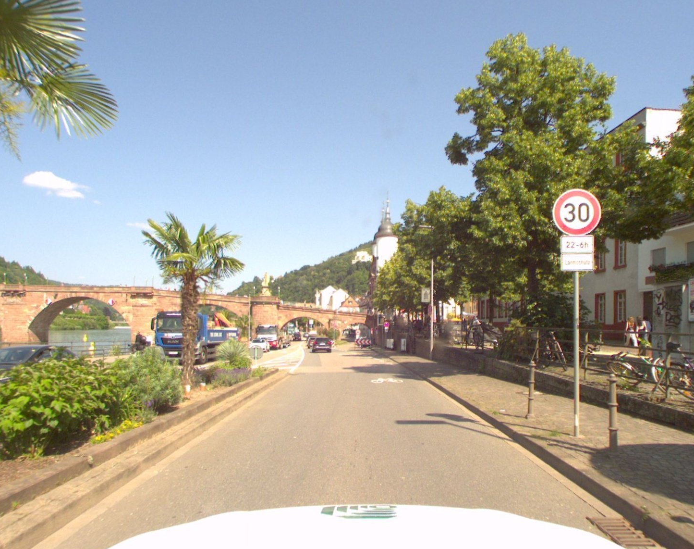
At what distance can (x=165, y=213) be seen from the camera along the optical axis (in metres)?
9.84

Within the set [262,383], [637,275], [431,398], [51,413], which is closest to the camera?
[51,413]

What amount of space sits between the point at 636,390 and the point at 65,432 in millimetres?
8980

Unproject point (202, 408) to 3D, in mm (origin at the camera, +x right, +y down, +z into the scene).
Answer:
(-2578, 2368, 8125)

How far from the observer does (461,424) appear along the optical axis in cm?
732

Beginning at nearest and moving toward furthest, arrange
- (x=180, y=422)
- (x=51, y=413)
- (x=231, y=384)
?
1. (x=51, y=413)
2. (x=180, y=422)
3. (x=231, y=384)

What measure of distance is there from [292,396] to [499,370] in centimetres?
657

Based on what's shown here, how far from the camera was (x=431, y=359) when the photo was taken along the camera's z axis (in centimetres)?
2472

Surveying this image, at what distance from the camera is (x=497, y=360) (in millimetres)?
14127

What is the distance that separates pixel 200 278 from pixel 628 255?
2981 cm

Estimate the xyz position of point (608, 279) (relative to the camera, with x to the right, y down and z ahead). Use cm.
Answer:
(1843, 38, 3271)

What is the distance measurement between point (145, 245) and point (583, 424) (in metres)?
9.59

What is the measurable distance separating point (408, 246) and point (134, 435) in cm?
2525

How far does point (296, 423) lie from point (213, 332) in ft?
74.7

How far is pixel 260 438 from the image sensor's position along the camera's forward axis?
21.4 ft

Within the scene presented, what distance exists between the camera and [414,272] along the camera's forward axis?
89.3 feet

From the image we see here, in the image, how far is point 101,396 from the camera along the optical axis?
20.8 feet

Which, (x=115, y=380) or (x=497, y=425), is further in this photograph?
(x=497, y=425)

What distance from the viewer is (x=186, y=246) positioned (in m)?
10.4

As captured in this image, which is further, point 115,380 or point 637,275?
point 637,275

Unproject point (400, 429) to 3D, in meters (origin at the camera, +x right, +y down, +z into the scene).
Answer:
(0.83, 2.37, 6.97)

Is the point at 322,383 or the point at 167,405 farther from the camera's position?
the point at 322,383

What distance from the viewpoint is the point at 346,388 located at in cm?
1265
